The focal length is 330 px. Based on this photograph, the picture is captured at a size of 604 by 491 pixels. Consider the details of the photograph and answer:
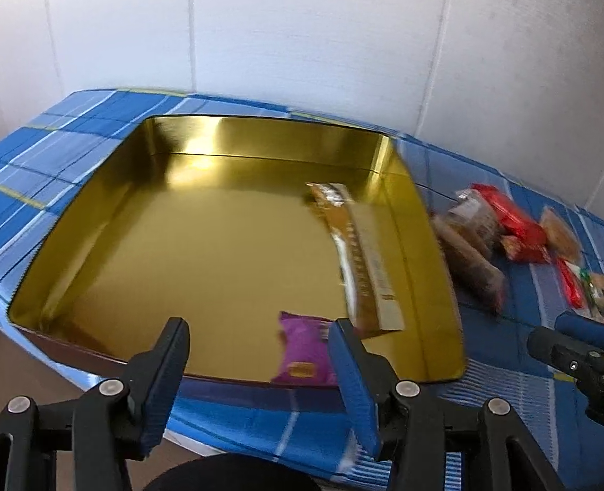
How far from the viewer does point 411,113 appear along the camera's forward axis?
0.461 meters

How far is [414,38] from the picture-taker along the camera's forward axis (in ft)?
1.241

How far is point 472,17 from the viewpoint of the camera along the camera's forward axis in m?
0.329

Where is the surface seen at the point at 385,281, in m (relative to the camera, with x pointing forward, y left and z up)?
(0.246, -0.065, -0.028)

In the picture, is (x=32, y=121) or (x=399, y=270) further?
(x=32, y=121)

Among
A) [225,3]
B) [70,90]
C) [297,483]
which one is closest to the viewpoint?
[297,483]

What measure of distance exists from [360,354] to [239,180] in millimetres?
268

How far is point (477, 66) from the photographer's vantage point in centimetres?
37.6

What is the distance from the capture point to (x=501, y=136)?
43.5cm

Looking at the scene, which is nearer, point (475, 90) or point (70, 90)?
point (475, 90)

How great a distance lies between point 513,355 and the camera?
8.53 inches

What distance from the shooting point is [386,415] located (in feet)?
0.238

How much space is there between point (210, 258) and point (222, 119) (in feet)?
0.538

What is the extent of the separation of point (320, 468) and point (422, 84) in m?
0.485

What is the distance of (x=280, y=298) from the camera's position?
0.771ft

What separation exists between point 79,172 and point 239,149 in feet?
0.647

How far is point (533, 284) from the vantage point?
0.905 feet

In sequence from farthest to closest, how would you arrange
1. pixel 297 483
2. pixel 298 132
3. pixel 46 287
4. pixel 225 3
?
1. pixel 225 3
2. pixel 298 132
3. pixel 46 287
4. pixel 297 483

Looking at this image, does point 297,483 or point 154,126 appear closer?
point 297,483

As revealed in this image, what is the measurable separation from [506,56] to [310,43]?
30.1 cm

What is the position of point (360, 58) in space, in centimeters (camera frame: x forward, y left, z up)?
(42.0, -9.5, 27.4)

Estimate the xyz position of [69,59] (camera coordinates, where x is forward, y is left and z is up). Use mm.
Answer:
(490, 497, 416)

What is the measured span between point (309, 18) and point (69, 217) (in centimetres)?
41.4
